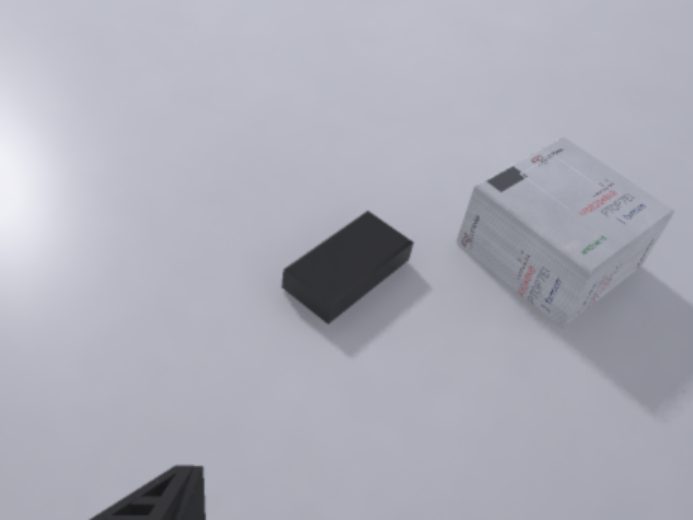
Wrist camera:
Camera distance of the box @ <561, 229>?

29.9 centimetres

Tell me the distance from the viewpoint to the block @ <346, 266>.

29.9 centimetres

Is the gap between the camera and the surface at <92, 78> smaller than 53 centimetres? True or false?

true

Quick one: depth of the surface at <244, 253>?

31.5 centimetres

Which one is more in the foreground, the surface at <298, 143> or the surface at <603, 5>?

the surface at <298, 143>

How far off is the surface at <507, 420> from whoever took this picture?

27.6 centimetres

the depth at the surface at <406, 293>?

31.2 centimetres

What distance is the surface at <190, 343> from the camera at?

28.1 centimetres

